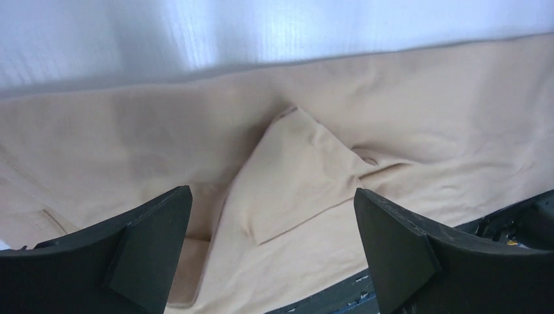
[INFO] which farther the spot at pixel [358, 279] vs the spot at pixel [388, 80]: The spot at pixel [358, 279].
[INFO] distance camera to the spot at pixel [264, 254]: 0.261 m.
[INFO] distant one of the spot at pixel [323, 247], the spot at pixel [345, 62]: The spot at pixel [323, 247].
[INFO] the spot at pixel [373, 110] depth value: 0.233 m.
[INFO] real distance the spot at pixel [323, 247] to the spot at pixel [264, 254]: 0.067 m.
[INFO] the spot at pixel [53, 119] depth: 0.150 m.
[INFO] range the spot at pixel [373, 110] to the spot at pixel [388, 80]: 0.026 m.
